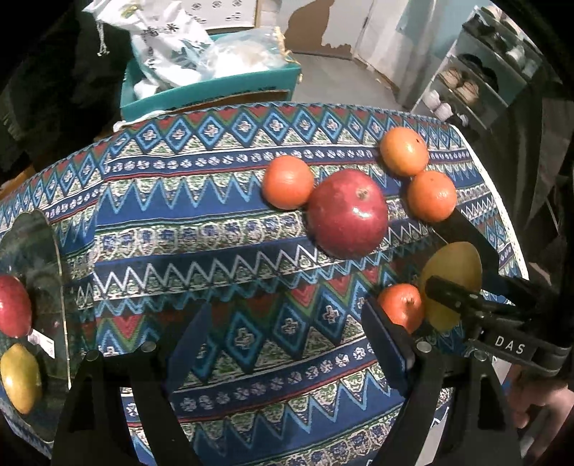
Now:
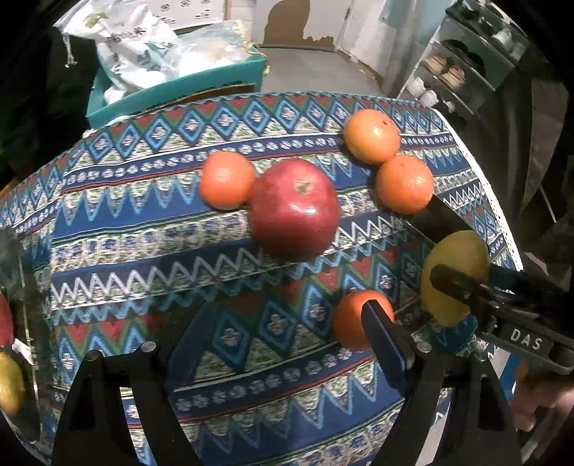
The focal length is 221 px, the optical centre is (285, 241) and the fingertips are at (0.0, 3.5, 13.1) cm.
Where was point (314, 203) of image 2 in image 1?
[372, 208]
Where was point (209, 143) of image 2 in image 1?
[262, 146]
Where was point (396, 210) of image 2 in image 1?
[423, 218]
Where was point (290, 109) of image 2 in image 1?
[333, 121]
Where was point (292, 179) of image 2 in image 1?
[355, 187]
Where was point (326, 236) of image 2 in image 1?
[378, 237]
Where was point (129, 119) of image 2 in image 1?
[177, 114]
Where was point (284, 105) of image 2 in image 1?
[328, 117]
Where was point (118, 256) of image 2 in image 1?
[177, 247]
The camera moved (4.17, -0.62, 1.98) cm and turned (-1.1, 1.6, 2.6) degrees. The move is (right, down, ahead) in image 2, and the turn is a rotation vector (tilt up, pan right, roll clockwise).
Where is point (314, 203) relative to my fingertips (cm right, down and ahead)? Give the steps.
Match in image 1: (372, 208)
Lens distortion: too large to triangulate
Estimated depth ≈ 14.0 cm
Right of the camera = (x − centre x) × depth ÷ focal length = (314 − 285) × 14.0 ÷ 221 = 1.8 cm
Down from the camera = (y − centre y) × depth ÷ focal length = (203 − 241) × 14.0 ÷ 221 = -2.4 cm
From the fingertips = (right, down, depth) − fingertips = (1.8, -2.4, 14.0) − (0.0, 3.5, 13.1) = (1.8, -5.9, 0.9) cm
Between the fingers? no
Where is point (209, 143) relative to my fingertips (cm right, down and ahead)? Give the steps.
Match in image 1: (262, 146)
Lens distortion: too large to triangulate
Estimated depth ≈ 19.8 cm
Right of the camera ≈ -7.7 cm
Down from the camera ≈ -9.9 cm
From the fingertips = (right, down, depth) − fingertips = (-7.7, -9.9, 19.8) − (0.0, 3.5, 13.1) = (-7.7, -13.4, 6.7) cm
Between the fingers? no
